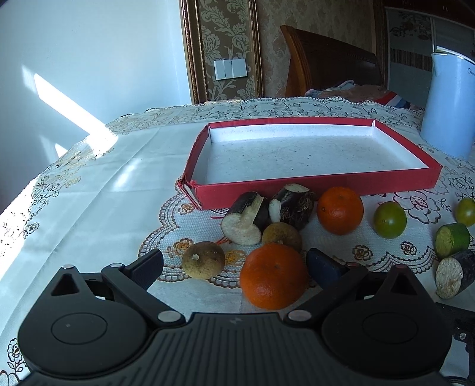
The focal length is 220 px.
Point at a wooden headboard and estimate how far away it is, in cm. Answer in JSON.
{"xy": [322, 62], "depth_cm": 117.0}
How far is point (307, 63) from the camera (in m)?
1.075
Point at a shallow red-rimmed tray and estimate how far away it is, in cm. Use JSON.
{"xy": [234, 158], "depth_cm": 31.0}
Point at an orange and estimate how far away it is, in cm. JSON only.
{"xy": [274, 276], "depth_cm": 11.9}
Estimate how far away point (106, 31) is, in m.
0.548
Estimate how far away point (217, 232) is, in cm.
19.7
